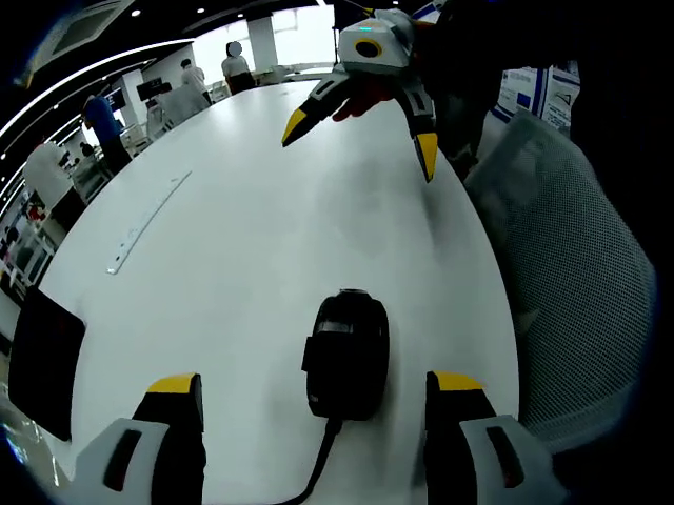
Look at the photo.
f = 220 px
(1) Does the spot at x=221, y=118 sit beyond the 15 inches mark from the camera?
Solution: yes
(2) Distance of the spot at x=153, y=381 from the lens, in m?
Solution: ~0.173 meters
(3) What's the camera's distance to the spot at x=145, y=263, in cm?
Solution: ~27.6 centimeters
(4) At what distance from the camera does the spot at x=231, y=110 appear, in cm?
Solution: ~83.4 centimeters
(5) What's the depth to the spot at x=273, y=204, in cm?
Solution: ~32.0 centimeters
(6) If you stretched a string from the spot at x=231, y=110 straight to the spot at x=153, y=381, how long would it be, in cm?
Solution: ~114.8 centimeters
